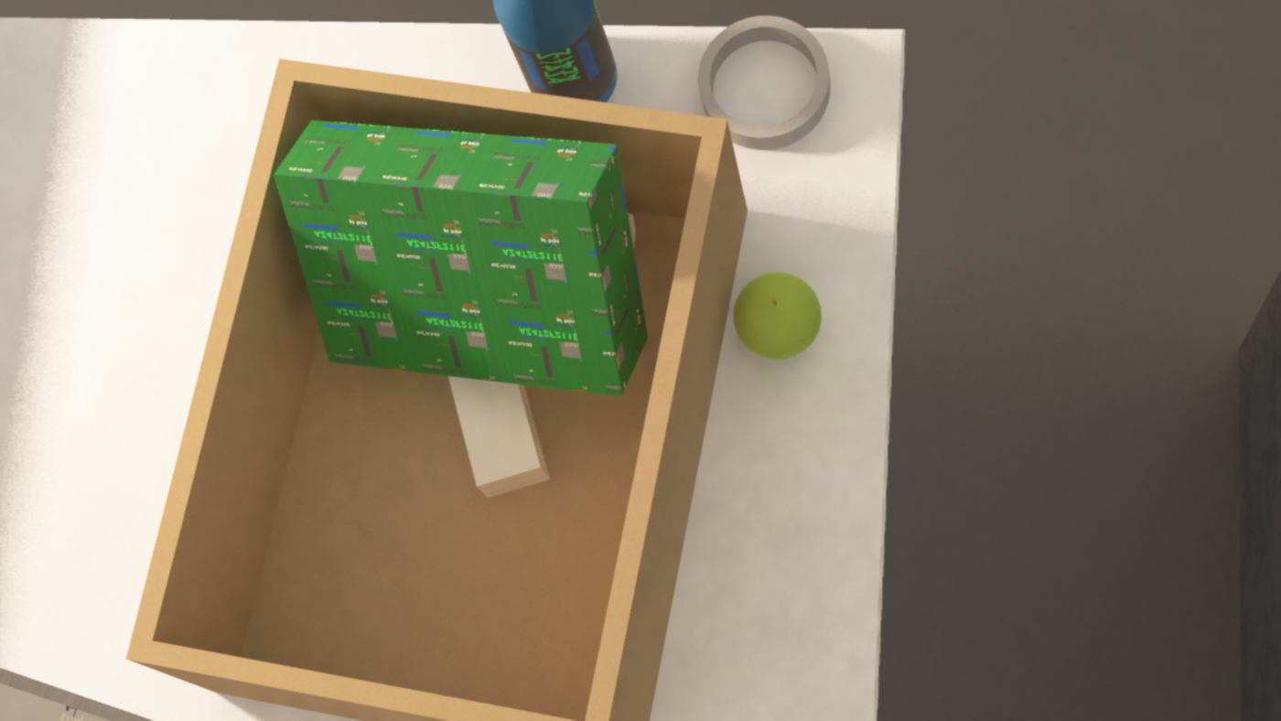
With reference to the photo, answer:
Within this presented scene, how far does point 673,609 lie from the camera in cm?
142.2

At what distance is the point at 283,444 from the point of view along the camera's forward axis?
1.465 m

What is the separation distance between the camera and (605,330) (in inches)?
52.63

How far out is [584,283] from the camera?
51.75 inches

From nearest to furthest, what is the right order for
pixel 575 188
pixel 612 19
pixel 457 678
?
pixel 575 188, pixel 457 678, pixel 612 19

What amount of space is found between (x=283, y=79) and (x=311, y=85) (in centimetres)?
1.9

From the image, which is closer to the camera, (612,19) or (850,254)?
(850,254)

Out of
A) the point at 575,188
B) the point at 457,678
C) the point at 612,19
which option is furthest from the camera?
the point at 612,19

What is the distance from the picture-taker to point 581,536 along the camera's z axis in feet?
4.726

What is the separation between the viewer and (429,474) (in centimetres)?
146.6

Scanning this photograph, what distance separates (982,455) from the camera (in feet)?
7.427

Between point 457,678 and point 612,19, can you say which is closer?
point 457,678

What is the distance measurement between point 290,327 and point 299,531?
5.66 inches

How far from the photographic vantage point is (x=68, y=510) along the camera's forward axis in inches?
58.88

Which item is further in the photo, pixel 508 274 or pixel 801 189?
pixel 801 189

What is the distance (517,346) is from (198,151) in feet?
1.127

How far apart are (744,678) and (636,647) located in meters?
0.132

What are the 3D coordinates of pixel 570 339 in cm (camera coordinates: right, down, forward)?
(-4.5, -1.3, 135.2)

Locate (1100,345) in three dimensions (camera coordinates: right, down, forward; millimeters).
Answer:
(498, -16, 2280)

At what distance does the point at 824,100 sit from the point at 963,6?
3.195 ft

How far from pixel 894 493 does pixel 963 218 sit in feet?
1.056

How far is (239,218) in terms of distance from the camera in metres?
1.354

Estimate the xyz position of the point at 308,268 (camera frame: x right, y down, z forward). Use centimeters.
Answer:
(-21.7, -6.0, 138.0)
